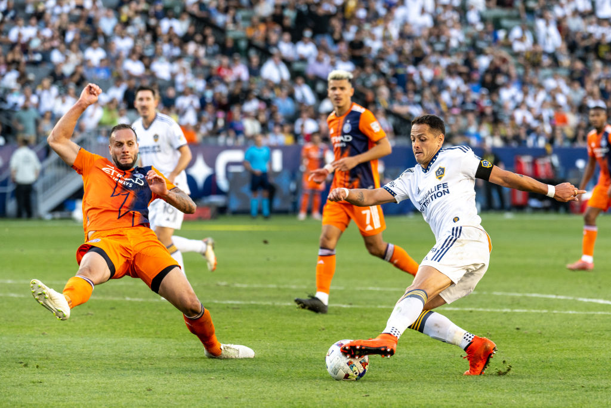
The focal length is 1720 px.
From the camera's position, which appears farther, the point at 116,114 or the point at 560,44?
the point at 560,44

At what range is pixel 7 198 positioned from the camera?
47.5 m

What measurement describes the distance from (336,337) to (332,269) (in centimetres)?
348

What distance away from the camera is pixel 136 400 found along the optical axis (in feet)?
33.8

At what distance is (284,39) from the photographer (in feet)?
195

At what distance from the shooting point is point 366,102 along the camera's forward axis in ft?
189

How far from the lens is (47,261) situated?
87.6 ft

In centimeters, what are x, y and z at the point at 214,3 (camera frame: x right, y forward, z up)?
(-317, 5981, 697)

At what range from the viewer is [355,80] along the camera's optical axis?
59750 millimetres

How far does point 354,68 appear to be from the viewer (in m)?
60.8

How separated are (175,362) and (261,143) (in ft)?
117

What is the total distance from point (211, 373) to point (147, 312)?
6036 millimetres

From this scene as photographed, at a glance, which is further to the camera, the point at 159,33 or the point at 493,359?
the point at 159,33

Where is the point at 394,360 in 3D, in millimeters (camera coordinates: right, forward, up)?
(686, 13289, -1210)

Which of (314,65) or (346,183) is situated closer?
(346,183)

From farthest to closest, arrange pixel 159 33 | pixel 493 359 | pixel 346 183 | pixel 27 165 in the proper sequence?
pixel 159 33, pixel 27 165, pixel 346 183, pixel 493 359

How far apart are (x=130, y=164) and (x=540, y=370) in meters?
3.62

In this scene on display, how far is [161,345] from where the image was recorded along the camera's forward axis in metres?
14.4

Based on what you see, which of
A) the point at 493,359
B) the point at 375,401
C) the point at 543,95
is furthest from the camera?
the point at 543,95

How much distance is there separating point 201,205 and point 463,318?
101 feet

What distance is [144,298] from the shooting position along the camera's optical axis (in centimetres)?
2020

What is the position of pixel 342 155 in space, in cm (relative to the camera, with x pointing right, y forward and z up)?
(42, 1944, 55)

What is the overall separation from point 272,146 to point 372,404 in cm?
4128
